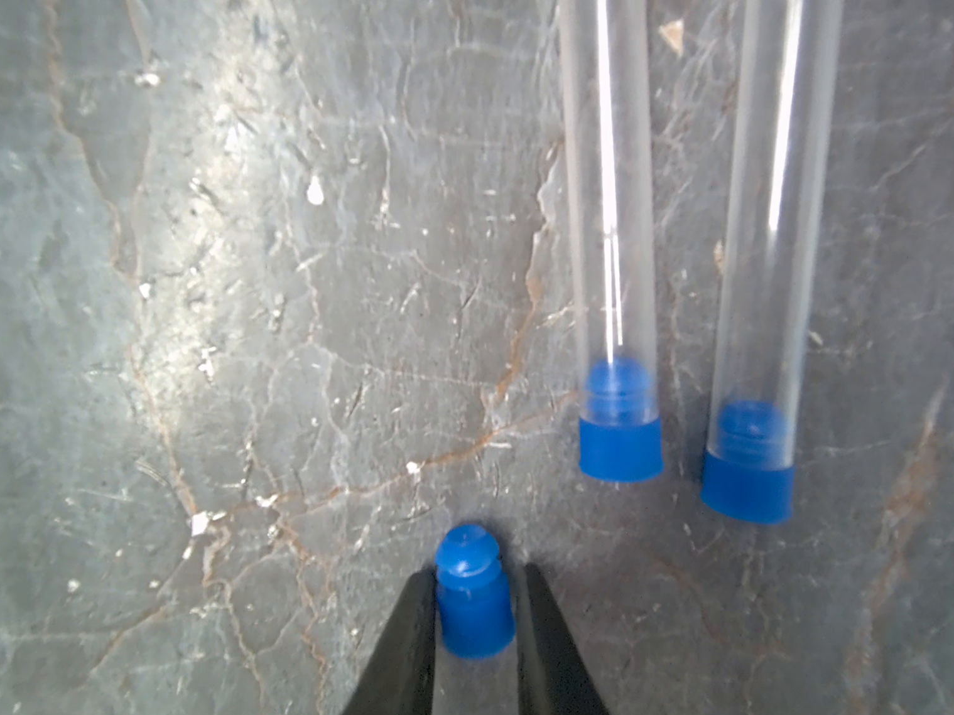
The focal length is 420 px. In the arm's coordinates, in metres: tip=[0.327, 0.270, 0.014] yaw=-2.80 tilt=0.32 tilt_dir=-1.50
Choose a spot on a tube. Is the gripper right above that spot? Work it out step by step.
Tube: at (791, 29)
Where the gripper would land: (472, 605)
Gap right in the picture: about 0.064 m
Gap up in the picture: about 0.114 m
Picture right, in the arm's axes = (cos(yaw), sin(yaw)) = (cos(-2.80), sin(-2.80)) = (-0.942, -0.335)
Picture up, in the arm's axes = (-sin(yaw), cos(yaw)) = (0.335, -0.942)
Move = gap right * picture right + gap up * picture up = 0.064 * (-0.942, -0.335) + 0.114 * (0.335, -0.942) = (-0.022, -0.129) m
Target = tip + move = (0.327, 0.270) + (-0.022, -0.129) = (0.305, 0.141) m
Length of the move = sqrt((-0.022)^2 + (-0.129)^2) = 0.131 m
Lined up (within 0.02 m)? 0.131 >= 0.02, so no
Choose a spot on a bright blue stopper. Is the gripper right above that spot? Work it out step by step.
Bright blue stopper: at (749, 477)
Where the gripper would land: (472, 605)
Gap right in the picture: about 0.055 m
Gap up in the picture: about 0.031 m
Picture right, in the arm's axes = (cos(yaw), sin(yaw)) = (cos(-2.80), sin(-2.80)) = (-0.942, -0.335)
Picture up, in the arm's axes = (-sin(yaw), cos(yaw)) = (0.335, -0.942)
Move = gap right * picture right + gap up * picture up = 0.055 * (-0.942, -0.335) + 0.031 * (0.335, -0.942) = (-0.041, -0.048) m
Target = tip + move = (0.327, 0.270) + (-0.041, -0.048) = (0.286, 0.222) m
Length of the move = sqrt((-0.041)^2 + (-0.048)^2) = 0.063 m
Lined up (within 0.02 m)? 0.063 >= 0.02, so no
